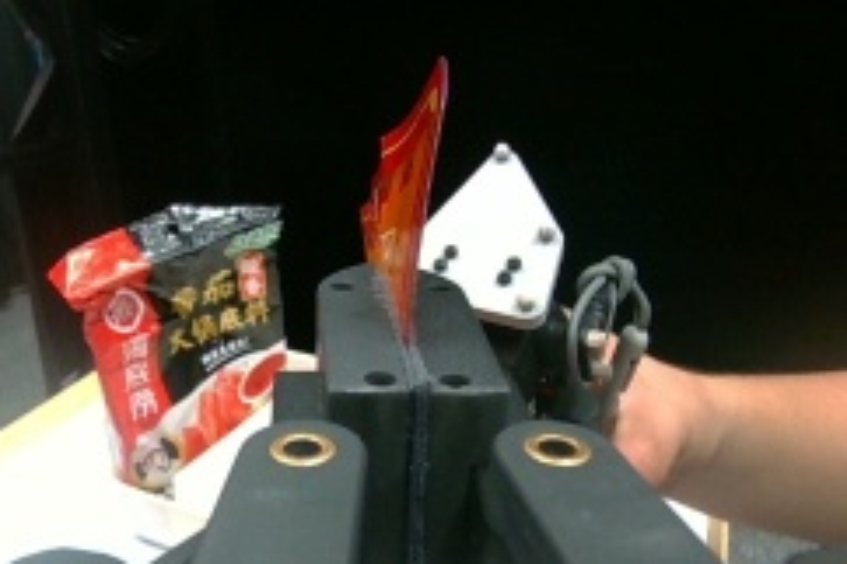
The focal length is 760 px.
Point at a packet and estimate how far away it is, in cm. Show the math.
Position in the image: (169, 282)
Endpoints: (154, 214), (226, 430)
Span in pixels = sqrt((226 - 154)**2 + (430 - 214)**2) = 228 px
True span ~ 15.2 cm
Depth = focal length * true span / span in pixels = 760 * 15.2 / 228 = 50.7 cm
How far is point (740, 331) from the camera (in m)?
1.003
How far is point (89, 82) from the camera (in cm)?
143.0
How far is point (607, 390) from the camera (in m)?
0.249
